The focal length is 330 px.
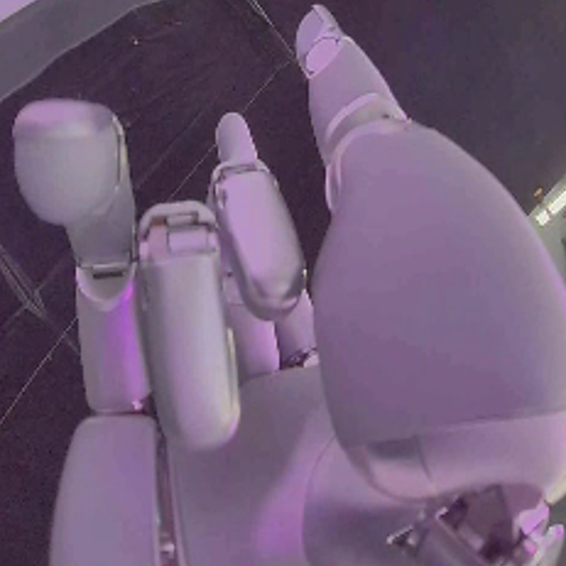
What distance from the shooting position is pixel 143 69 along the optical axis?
27.93 inches

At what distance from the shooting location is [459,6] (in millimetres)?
727

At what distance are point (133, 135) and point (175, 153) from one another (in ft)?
0.34

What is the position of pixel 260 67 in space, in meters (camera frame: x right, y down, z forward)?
(-0.074, -0.482, 0.851)

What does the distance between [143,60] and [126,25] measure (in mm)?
90

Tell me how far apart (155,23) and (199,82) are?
18.1 centimetres

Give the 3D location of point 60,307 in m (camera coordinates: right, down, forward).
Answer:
(-0.460, 0.066, 0.622)

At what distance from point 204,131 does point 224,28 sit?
271 mm

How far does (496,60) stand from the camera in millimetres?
775

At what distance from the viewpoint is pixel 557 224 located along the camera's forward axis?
1.96 metres

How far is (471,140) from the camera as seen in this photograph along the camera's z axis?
2.991 feet

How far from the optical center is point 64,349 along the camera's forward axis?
0.62 metres

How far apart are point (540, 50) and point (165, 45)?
115.0 centimetres

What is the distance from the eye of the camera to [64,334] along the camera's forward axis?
62.5cm

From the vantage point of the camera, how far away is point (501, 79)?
2.627 ft

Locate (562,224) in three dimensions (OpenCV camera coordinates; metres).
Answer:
(2.121, -0.231, 1.941)

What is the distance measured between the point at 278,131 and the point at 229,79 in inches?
6.98

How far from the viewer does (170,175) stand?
742 mm
